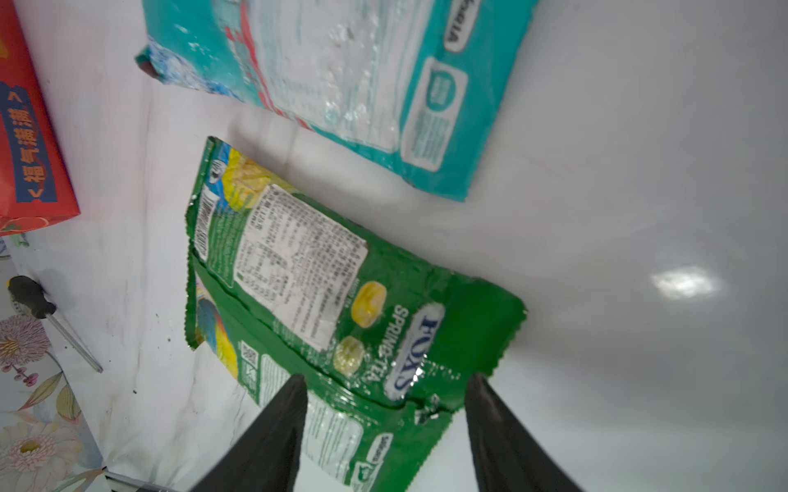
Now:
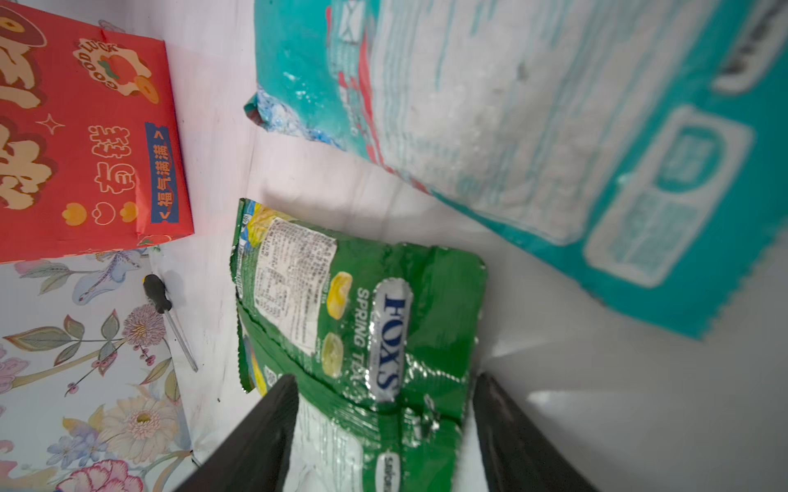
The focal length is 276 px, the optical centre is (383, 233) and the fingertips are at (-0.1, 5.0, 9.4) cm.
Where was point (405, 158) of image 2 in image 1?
[288, 100]
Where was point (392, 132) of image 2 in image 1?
[275, 78]
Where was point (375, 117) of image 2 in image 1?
[260, 66]
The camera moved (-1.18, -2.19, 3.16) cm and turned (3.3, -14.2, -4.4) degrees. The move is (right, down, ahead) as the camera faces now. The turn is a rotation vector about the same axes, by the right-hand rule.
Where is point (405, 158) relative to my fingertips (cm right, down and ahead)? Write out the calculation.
Match in image 1: (288, 100)
Lens distortion: small, but non-square pixels can throw off triangulation
Depth by eye ≈ 7.8 cm
Right of the camera = (x − centre x) × depth / focal length = (405 − 383) × 7.8 / 276 = 0.6 cm
Down from the camera = (y − centre y) × depth / focal length = (158 − 233) × 7.8 / 276 = -2.1 cm
Offset = (right, down, depth) − fingertips = (0.6, -2.1, 7.8) − (-0.1, 5.0, 9.4) = (0.7, -7.1, -1.6) cm
If I closed now, would that point be between the fingertips? no
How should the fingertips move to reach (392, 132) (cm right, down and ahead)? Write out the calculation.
Match in image 1: (275, 78)
Lens distortion: small, but non-square pixels can throw off triangulation
Depth by eye ≈ 7.5 cm
Right of the camera ≈ 0.2 cm
Down from the camera ≈ -2.6 cm
Offset = (right, down, depth) − fingertips = (0.2, -2.6, 7.5) − (-0.1, 5.0, 9.4) = (0.3, -7.6, -1.9) cm
If I closed now, would that point be between the fingertips? no
